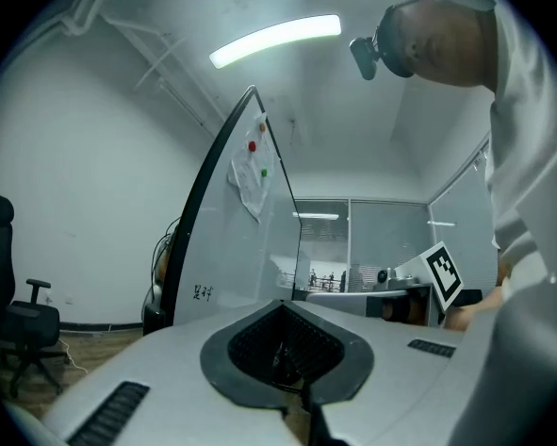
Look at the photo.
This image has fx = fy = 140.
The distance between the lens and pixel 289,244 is 93.0 centimeters.
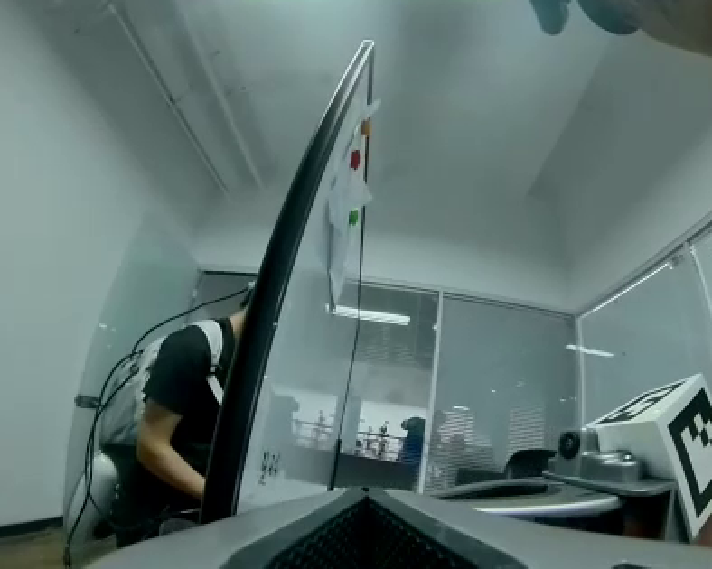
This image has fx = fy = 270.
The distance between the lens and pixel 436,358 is 196.3 centimeters.
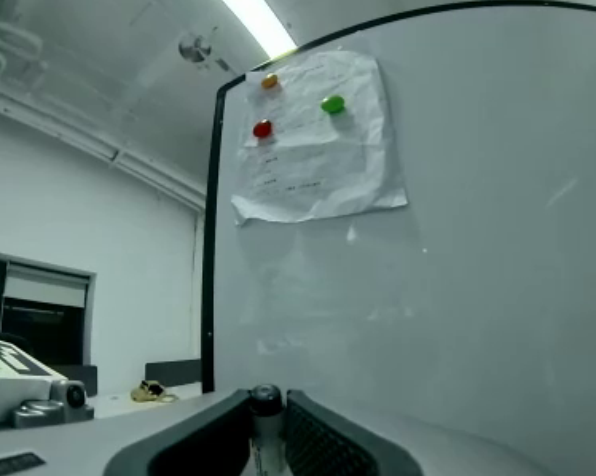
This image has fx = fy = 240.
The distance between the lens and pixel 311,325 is 22.5 centimeters.
